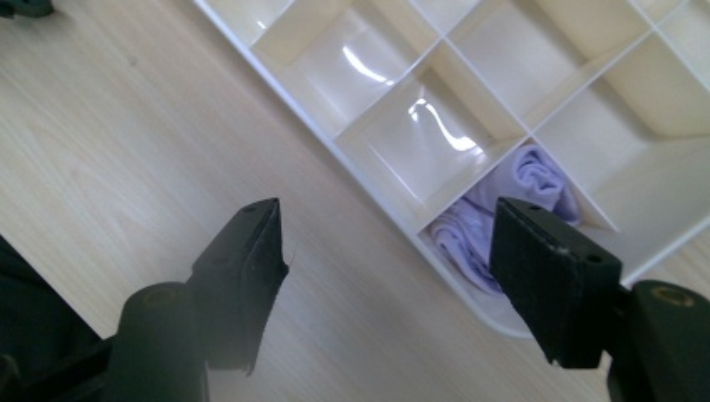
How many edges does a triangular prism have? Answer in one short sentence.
A triangular prism has nine edges.
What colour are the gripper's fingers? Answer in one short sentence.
The gripper's fingers are black.
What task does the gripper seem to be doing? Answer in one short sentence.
It seems to be putting rolled cloth items into a divided box or taking them out.
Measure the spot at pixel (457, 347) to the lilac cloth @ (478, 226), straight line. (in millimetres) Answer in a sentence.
It comes to 91 millimeters.
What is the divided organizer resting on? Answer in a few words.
A light wood-look surface.
